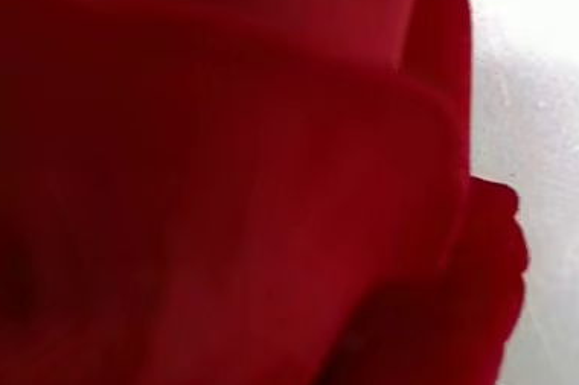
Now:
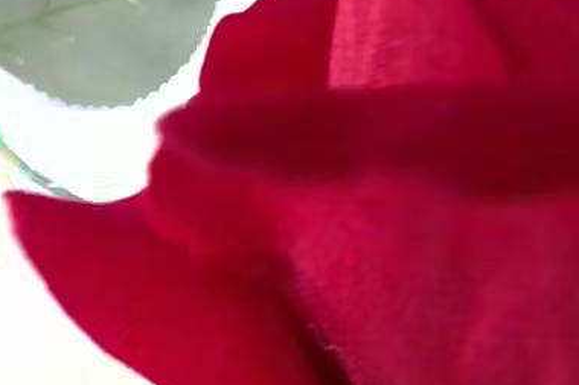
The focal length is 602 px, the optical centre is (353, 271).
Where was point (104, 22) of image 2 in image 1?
out of view
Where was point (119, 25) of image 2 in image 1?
out of view
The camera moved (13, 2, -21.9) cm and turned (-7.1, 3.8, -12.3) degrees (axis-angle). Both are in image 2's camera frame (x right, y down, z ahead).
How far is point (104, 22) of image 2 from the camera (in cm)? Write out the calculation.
Same point in image 1: out of view, so can't triangulate
Estimated depth ≈ 27.3 cm
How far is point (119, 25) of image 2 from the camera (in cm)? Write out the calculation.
Same point in image 1: out of view, so can't triangulate
Estimated depth ≈ 27.3 cm
